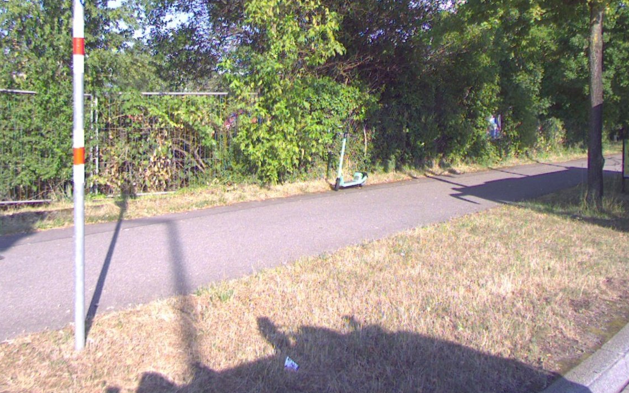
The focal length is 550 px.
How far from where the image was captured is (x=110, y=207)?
7688 mm

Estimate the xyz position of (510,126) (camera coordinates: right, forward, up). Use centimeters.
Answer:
(740, 2200, 260)

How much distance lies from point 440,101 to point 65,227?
14.3 metres

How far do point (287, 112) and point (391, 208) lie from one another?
2.40 meters

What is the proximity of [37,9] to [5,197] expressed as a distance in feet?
10.2

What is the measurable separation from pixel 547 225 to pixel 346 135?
439 cm

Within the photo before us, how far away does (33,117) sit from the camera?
28.3ft

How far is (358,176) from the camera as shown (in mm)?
11869

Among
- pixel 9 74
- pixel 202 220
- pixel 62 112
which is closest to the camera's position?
pixel 202 220

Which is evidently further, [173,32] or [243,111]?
[173,32]

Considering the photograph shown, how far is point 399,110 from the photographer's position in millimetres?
15024

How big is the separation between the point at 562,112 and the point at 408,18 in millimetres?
21836

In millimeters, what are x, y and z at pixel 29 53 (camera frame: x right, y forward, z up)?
(-4706, 8506, 2245)

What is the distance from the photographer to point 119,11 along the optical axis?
349 inches

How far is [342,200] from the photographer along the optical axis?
9853mm

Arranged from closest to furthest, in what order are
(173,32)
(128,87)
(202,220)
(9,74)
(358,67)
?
(202,220), (9,74), (128,87), (173,32), (358,67)

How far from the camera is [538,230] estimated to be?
7.75 metres

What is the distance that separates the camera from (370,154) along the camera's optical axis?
44.8ft

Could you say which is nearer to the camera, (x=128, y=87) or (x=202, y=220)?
(x=202, y=220)

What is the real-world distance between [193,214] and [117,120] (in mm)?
3777

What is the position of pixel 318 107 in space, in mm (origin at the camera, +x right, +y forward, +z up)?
(74, 11974, 1868)

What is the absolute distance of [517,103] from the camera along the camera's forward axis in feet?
74.2

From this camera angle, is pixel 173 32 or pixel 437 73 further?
pixel 437 73
